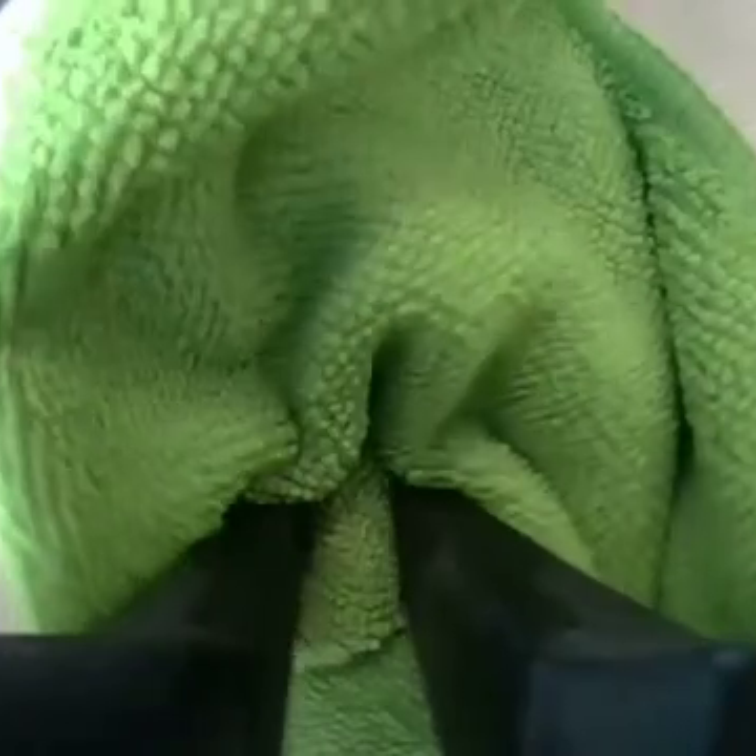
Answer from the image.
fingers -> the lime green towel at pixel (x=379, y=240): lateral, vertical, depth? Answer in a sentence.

The three-part move needed to put the fingertips on the lime green towel at pixel (x=379, y=240) is 0.1 centimetres right, 4.3 centimetres up and 0.7 centimetres back.

